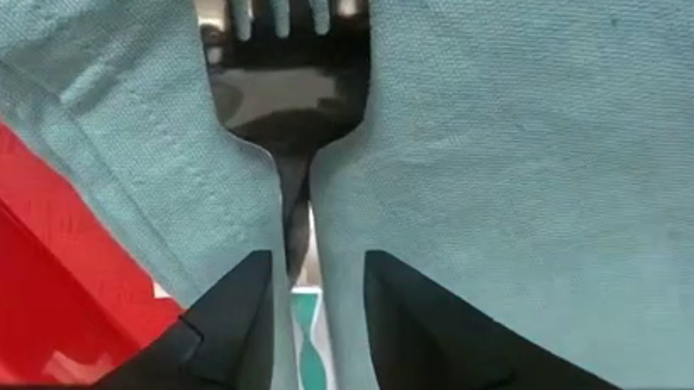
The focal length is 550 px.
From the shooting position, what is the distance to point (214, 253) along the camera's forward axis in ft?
0.372

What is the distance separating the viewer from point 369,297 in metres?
0.100

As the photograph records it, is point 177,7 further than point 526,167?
No

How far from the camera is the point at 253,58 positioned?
0.297ft

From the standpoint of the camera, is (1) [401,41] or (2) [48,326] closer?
(1) [401,41]

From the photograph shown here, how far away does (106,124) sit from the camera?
9.8 cm

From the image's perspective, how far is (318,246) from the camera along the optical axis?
0.372 feet

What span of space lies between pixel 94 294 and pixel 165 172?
4.4 centimetres

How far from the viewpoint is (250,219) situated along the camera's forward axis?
0.361ft

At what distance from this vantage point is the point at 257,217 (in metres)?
0.110

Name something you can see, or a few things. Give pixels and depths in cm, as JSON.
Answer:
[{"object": "fork", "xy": [280, 77], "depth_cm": 9.2}, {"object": "teal napkin", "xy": [543, 129], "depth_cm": 10.8}]

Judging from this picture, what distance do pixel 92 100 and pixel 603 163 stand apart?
0.097 m

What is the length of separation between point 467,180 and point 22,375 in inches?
4.06

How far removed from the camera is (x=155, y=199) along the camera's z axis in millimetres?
105

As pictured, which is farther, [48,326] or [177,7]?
[48,326]

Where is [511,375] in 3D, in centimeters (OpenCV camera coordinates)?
(1.8, 2.0, 6.3)

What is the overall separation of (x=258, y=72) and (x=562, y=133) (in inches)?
2.29

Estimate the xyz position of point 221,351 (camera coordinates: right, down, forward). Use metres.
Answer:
(-0.015, 0.019, 0.065)
